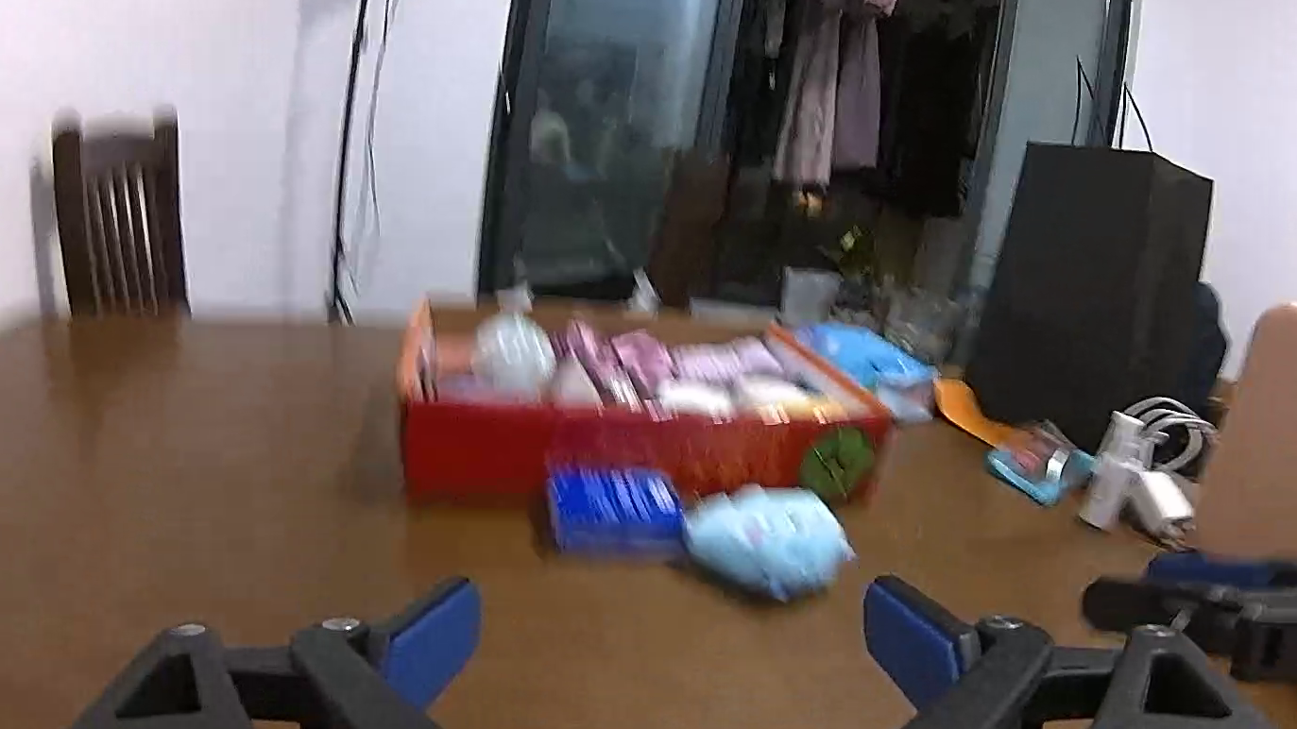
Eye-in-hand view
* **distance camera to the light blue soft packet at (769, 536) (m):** 0.361
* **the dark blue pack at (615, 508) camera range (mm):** 384
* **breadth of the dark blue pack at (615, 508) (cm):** 7.6
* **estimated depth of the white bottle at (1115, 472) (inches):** 19.3
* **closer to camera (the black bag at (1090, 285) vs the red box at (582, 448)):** red box
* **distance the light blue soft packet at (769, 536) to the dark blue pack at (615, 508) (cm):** 8.6
